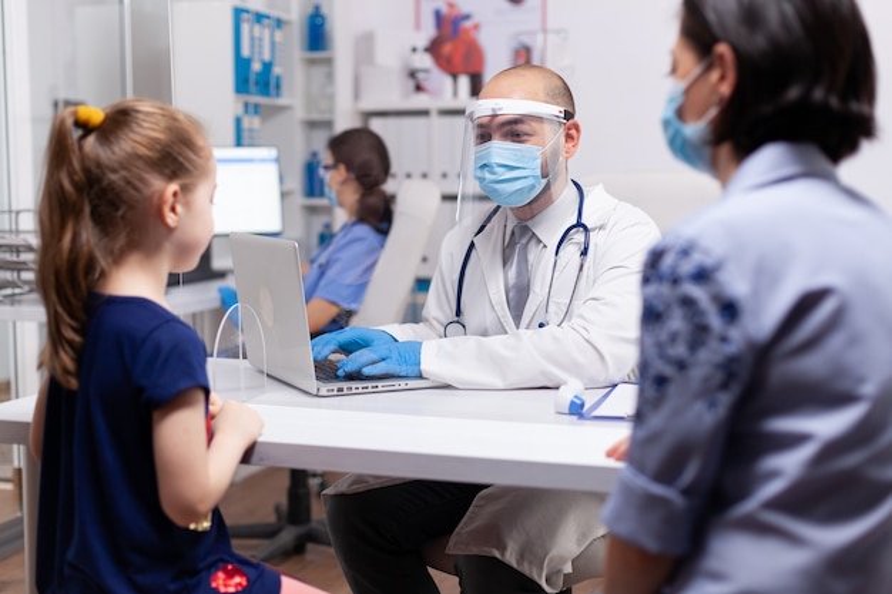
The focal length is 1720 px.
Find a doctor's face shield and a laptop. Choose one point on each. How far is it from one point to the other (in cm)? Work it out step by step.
Doctor's face shield: at (509, 154), depth ≈ 353.1 cm
Laptop: at (287, 319), depth ≈ 325.1 cm
Difference across the image ≈ 54.5 cm
Depth difference = 353.1 − 325.1 = 28.0 cm
Straight-line distance = √(difference across the image² + depth difference²) = √(54.5² + 28.0²) = 61.3 cm
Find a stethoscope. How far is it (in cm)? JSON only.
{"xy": [582, 261], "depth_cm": 347.6}
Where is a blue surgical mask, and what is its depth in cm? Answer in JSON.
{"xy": [688, 133], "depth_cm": 244.8}
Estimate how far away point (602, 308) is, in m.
3.33
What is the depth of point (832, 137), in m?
2.34
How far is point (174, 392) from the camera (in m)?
2.59
